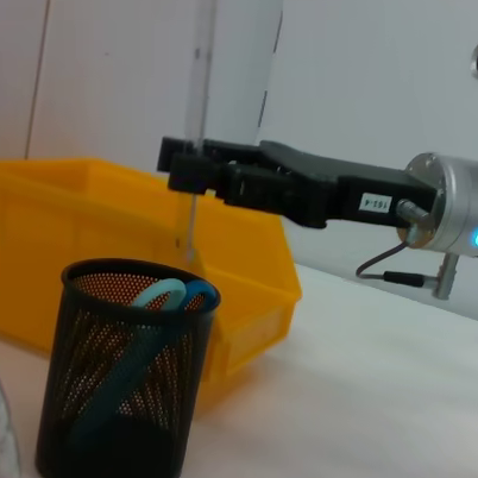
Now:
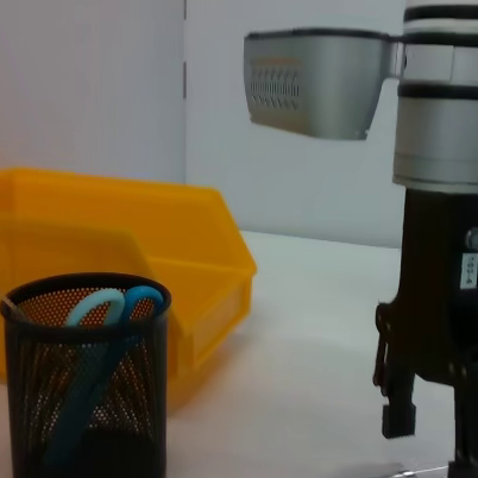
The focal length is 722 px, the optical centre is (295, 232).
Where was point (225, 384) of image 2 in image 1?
[251, 401]
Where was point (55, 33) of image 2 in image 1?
[155, 39]
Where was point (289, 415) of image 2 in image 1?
[309, 444]
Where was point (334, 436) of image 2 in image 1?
[350, 474]
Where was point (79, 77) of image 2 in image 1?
[168, 84]
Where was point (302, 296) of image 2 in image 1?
[339, 334]
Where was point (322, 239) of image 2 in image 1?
[367, 285]
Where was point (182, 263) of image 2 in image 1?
[231, 276]
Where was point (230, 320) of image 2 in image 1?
[267, 339]
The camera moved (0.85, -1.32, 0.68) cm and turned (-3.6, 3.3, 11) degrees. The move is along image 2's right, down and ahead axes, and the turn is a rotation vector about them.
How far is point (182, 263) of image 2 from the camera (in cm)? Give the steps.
Match in image 1: (231, 276)
Lens distortion: small
Without the rotation = (231, 276) rotated by (3.6, -3.3, -11) degrees = (195, 246)
Parallax in y = 246 − 263 = -17 px
Pixels from centre = 246 − 232 = 14 px
Depth = (focal length × move down − pixels from centre × move ahead) / parallax = (722 × (-1.32) − 14 × 0.68) / (-17) = (-953.04 − 9.52) / (-17) = -962.56 / (-17) = 56.6 cm
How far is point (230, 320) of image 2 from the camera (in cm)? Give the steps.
Match in image 1: (267, 339)
Lens distortion: small
Without the rotation = (267, 339) rotated by (3.6, -3.3, -11) degrees = (242, 301)
Parallax in y = 301 − 320 = -19 px
Pixels from centre = 301 − 232 = 69 px
Depth = (focal length × move down − pixels from centre × move ahead) / parallax = (722 × (-1.32) − 69 × 0.68) / (-19) = (-953.04 − 46.92) / (-19) = -999.96 / (-19) = 52.6 cm
